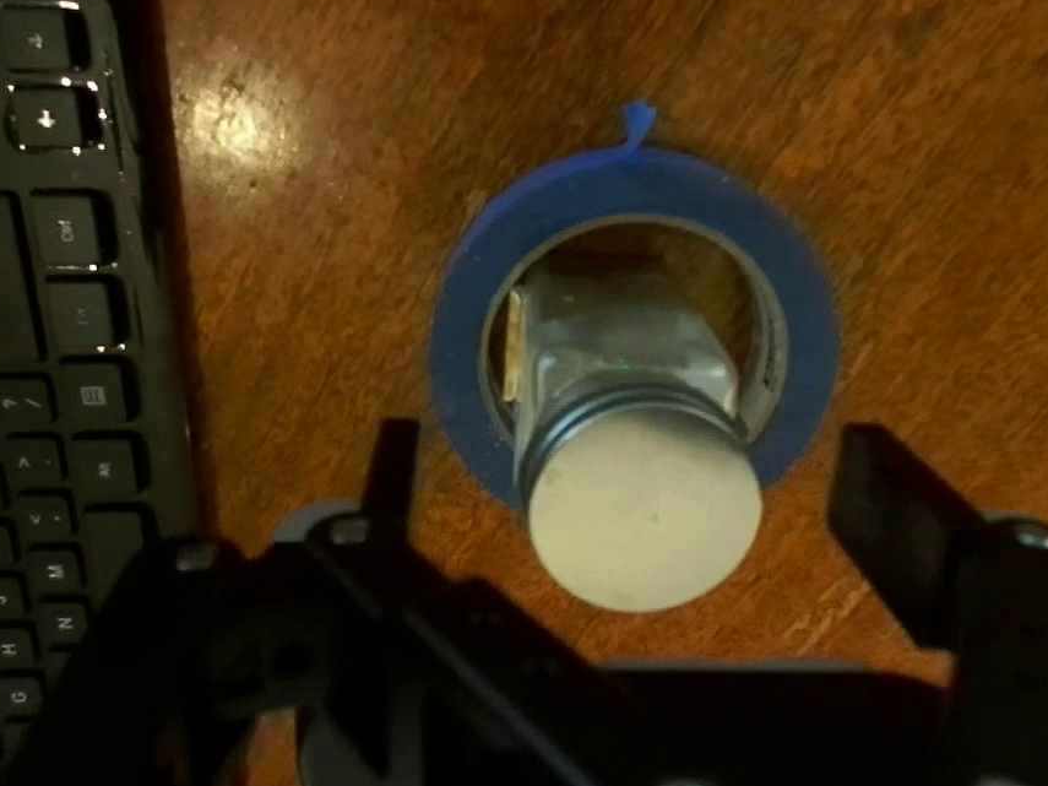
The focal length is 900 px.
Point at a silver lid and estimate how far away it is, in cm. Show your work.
Location: (644, 493)
Edges: (527, 514), (760, 496)
Size in pixels = √((760 − 527)² + (514 − 496)²) = 234 px
True size ≈ 4.2 cm
Distance from the camera = focal length × true size ÷ size in pixels = 900 × 4.2 ÷ 234 = 16.2 cm
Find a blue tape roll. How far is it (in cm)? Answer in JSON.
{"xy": [628, 183], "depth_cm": 22.4}
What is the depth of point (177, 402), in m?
0.266
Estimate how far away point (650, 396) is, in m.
0.162
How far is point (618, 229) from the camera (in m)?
0.250
